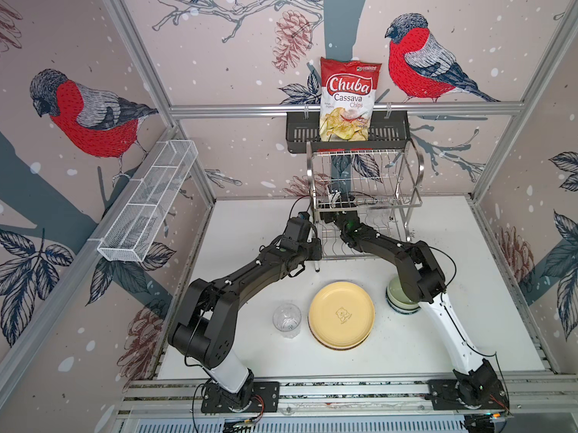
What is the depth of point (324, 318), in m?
0.861
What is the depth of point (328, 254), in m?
0.980
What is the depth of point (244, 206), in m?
1.234
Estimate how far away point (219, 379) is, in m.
0.564
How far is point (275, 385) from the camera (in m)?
0.763
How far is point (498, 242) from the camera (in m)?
1.127
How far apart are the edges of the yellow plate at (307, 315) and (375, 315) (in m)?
0.208
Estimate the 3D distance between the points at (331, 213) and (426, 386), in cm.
58.6
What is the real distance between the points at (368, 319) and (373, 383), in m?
0.170
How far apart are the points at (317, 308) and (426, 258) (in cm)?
38.4
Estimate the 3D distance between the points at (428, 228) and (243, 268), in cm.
80.5
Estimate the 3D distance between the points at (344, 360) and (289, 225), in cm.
43.0
